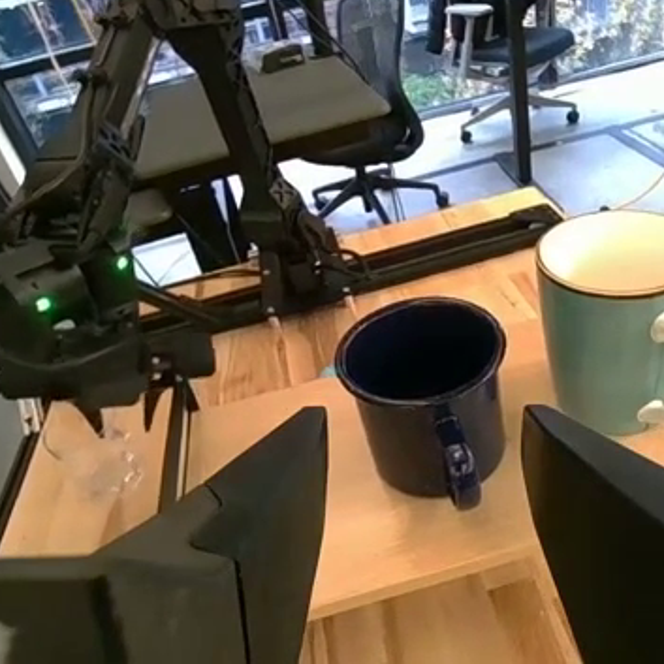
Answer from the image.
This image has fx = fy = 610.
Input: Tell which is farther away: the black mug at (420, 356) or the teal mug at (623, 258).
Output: The black mug is deeper.
